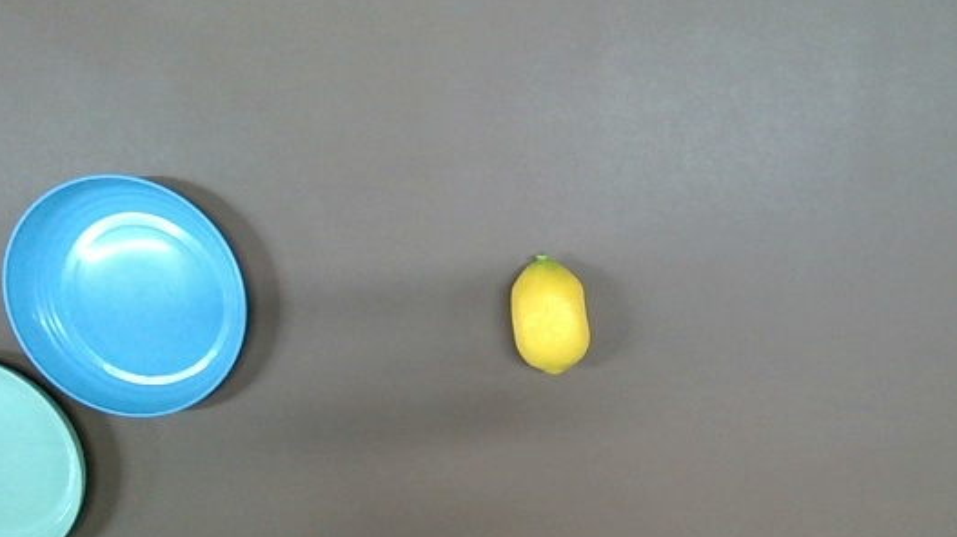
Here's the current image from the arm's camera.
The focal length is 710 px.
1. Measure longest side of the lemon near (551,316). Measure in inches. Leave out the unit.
3.7
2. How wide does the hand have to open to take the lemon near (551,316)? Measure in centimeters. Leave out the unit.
5.8
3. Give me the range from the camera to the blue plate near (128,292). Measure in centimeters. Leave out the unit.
57.7
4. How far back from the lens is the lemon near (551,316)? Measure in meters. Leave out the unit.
0.523
